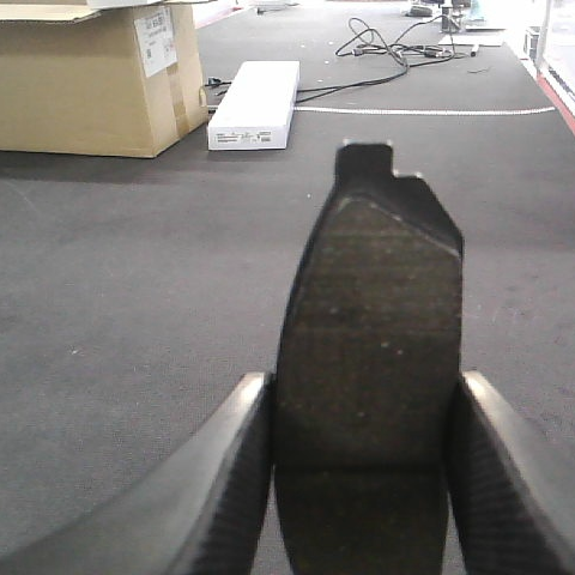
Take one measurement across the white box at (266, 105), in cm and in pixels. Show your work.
Physical size ≈ 14.2 cm
Edges: (219, 105), (292, 105)
Size in the image = 292 - 219 = 73 px
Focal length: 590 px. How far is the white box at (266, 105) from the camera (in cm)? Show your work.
Depth = focal length × physical size / size in the image = 590 × 14.2 / 73 = 114.8 cm
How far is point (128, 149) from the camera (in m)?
1.024
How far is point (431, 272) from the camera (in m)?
0.119
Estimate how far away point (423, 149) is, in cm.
106.7
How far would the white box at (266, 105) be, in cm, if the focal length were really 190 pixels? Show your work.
Depth = focal length × physical size / size in the image = 190 × 14.2 / 73 = 37.0 cm
